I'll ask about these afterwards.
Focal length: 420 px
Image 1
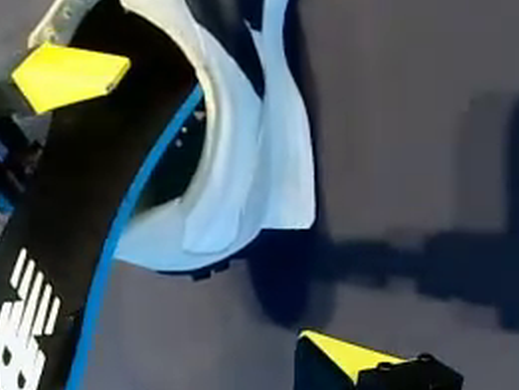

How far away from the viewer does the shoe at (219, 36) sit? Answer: I'd estimate 174 mm.
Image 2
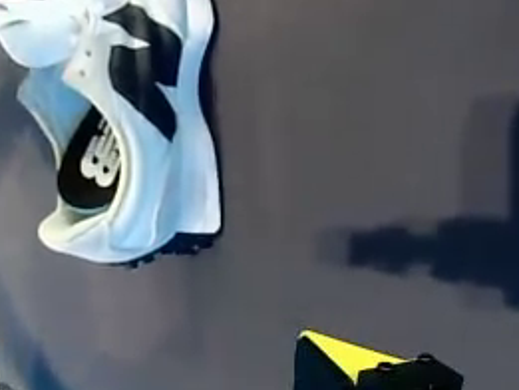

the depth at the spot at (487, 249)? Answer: Looks like 221 mm.
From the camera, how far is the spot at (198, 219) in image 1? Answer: Depth: 175 mm.
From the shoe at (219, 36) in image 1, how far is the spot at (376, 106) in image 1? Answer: Roughly 94 mm.
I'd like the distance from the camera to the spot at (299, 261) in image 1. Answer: Somewhere near 249 mm.
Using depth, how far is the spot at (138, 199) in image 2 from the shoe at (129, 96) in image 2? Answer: roughly 64 mm
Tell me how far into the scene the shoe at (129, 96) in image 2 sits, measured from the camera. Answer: It's roughly 243 mm from the lens.
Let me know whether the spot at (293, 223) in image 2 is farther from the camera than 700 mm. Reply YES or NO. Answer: NO.
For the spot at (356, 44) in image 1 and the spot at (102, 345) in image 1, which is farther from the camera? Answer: The spot at (102, 345) in image 1.
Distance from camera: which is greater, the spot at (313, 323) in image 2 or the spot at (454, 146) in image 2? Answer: It's the spot at (313, 323) in image 2.
